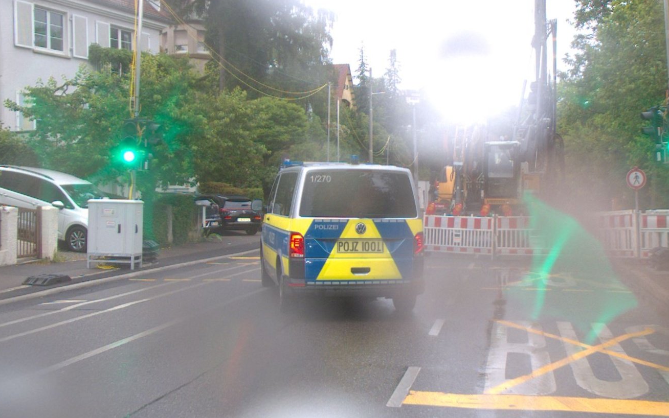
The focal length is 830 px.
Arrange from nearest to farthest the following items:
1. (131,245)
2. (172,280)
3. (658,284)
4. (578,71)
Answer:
(658,284)
(172,280)
(131,245)
(578,71)

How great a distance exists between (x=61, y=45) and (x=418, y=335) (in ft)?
91.1

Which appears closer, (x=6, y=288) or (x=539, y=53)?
(x=6, y=288)

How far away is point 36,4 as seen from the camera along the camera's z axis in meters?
30.5

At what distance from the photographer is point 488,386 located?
6965mm

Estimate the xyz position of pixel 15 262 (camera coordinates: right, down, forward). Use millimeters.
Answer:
(-6266, 996, 16722)

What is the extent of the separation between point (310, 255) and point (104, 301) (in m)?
3.93

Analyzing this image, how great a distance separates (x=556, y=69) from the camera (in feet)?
151

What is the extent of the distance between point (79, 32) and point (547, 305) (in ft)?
83.2

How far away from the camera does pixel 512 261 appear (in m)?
20.2

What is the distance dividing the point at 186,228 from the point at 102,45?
11784 millimetres

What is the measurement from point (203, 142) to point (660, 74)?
45.7ft

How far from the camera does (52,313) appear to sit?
11094 millimetres

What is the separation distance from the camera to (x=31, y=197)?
71.3 ft

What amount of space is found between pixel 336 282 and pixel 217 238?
19664 millimetres

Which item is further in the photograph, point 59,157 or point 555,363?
point 59,157

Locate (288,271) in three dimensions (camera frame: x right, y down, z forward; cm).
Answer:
(-57, 74, 1039)

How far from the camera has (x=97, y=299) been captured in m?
12.6

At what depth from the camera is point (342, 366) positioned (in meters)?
7.79

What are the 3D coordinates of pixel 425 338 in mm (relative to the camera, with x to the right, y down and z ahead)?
(1028, 1387, 9286)

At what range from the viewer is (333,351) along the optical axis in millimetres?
8360

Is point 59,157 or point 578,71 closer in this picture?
point 59,157

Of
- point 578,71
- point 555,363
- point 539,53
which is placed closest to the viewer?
point 555,363
